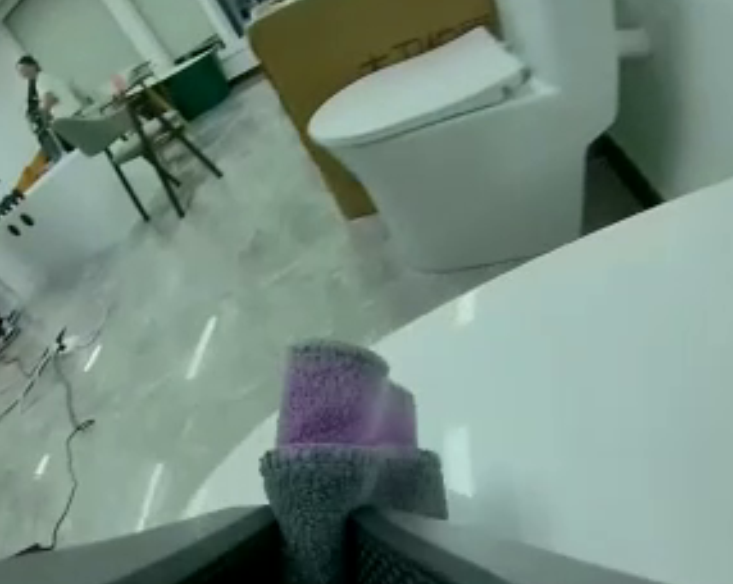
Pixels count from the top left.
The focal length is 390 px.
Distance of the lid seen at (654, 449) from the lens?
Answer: 0.5 feet
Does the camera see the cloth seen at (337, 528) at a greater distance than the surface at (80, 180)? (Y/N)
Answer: N
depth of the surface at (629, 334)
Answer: 0.7 feet
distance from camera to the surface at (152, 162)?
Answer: 6.1 feet
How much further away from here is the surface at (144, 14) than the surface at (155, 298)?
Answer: 7.7 feet
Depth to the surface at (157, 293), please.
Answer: 4.9 feet
